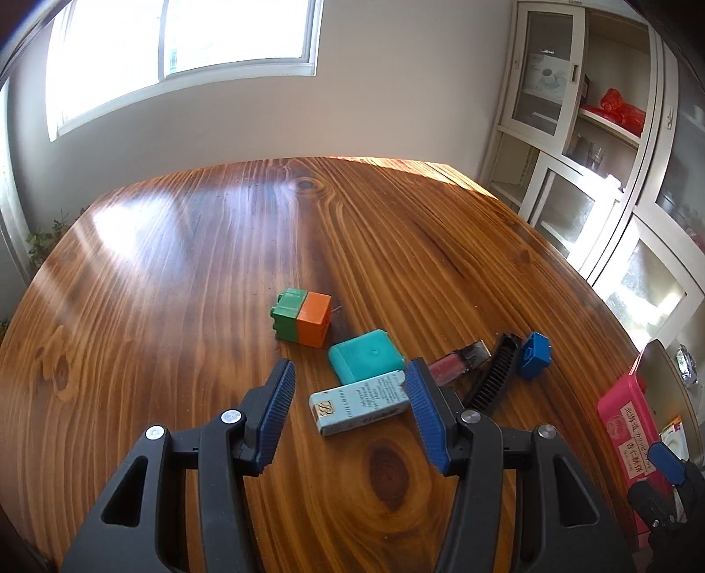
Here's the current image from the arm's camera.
Q: How far away does the surface at [131, 243] sit from the point where this was shot?
A: It's roughly 29.5 cm from the lens.
Q: How far away does the surface at [222, 219] sit from the point where this was shot?
A: It's roughly 34.9 cm from the lens.
Q: How far away does the surface at [194, 479] sit from the point where this was shot?
A: It's roughly 12.5 cm from the lens.
Q: How far away does the surface at [228, 272] sit from the point where this was shot?
A: It's roughly 27.0 cm from the lens.
